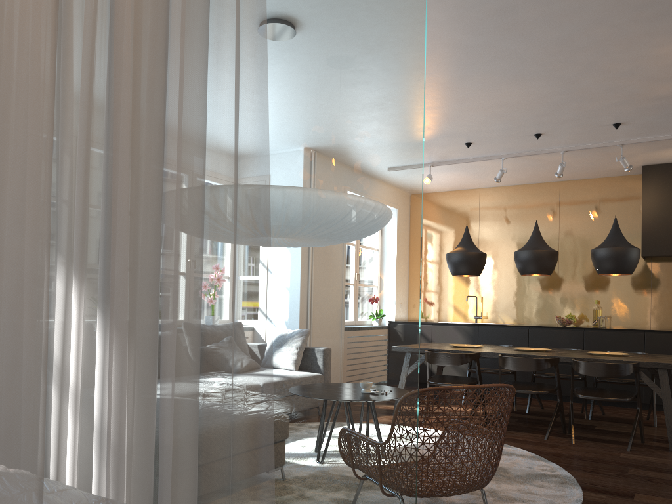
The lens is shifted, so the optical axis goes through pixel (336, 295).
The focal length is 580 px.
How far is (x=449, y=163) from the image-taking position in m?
6.75

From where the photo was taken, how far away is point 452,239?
330 inches

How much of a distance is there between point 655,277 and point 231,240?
285 inches

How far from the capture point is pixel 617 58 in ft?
12.9

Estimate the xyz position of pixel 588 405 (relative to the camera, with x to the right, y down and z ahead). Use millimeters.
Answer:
(2910, 1261, 6676)

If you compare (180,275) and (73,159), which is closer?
(73,159)

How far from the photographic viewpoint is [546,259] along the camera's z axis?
5453 millimetres

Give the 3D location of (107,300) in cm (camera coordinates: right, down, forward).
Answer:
(-35, 1, 90)

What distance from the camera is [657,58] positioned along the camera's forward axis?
3.93m

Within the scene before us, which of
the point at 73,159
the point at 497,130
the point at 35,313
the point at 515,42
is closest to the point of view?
the point at 35,313

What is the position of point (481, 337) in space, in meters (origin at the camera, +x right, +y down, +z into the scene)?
(1.86, 0.54, 7.41)

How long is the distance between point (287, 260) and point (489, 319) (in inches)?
253

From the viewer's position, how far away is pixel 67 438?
82cm

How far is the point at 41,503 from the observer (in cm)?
73

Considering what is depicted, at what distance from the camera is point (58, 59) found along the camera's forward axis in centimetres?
81

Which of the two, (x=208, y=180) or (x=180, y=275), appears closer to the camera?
(x=180, y=275)

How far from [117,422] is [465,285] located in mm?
7748

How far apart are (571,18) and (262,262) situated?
319 cm

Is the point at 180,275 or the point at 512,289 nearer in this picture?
the point at 180,275

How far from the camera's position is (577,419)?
5742mm

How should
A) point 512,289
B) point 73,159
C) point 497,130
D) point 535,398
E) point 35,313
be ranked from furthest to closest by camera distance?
point 512,289 → point 535,398 → point 497,130 → point 73,159 → point 35,313

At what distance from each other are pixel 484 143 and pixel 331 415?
4751 mm

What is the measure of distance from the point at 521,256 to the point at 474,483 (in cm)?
334
